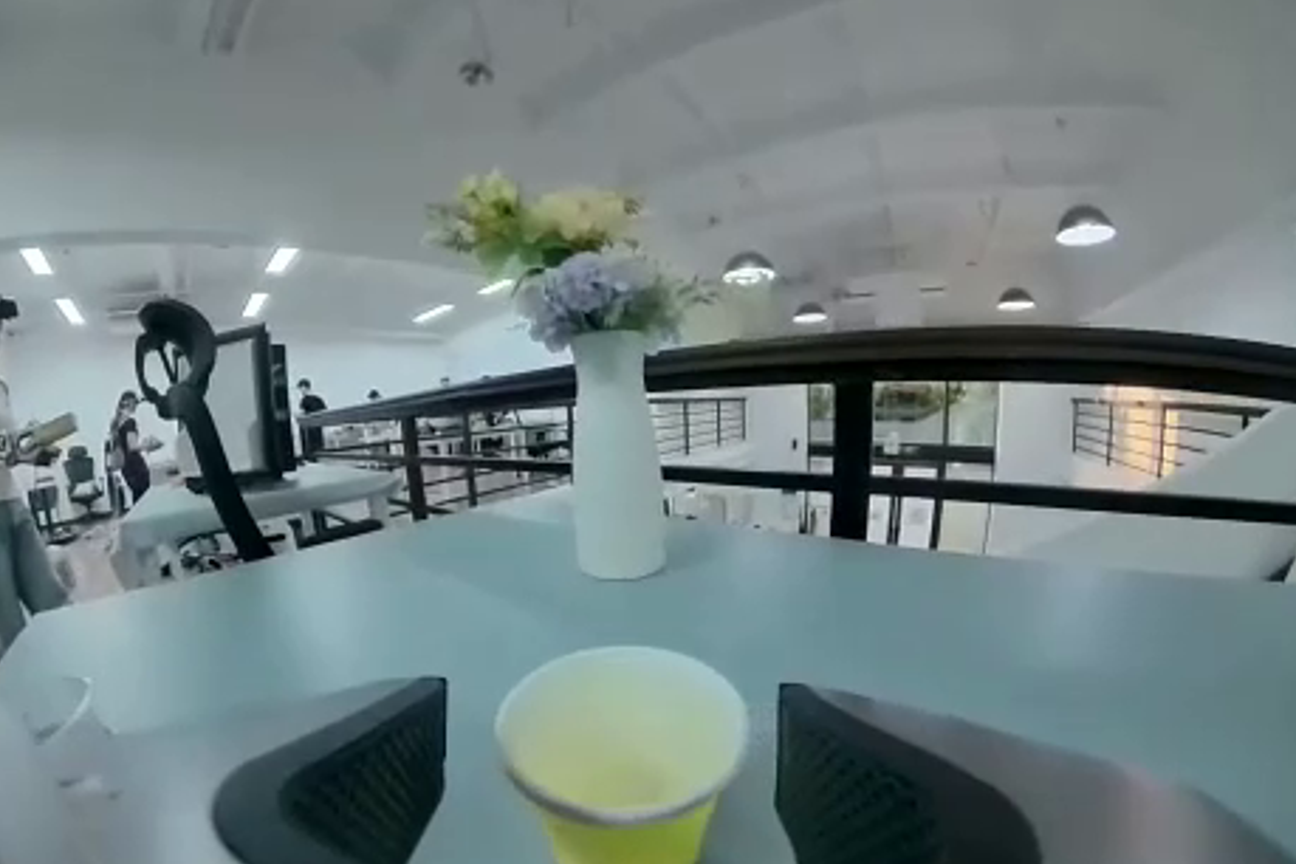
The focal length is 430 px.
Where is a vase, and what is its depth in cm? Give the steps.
Location: (619, 529)
Edge pixels: (573, 455), (655, 454)
Apparent size = √((655 - 573)² + (455 - 454)²) = 82 px
Actual size ≈ 8.1 cm
Distance from the camera = focal length × actual size / apparent size = 430 × 8.1 / 82 = 42.5 cm
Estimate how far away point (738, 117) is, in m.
3.18
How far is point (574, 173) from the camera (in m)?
4.00
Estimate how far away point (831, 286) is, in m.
5.40
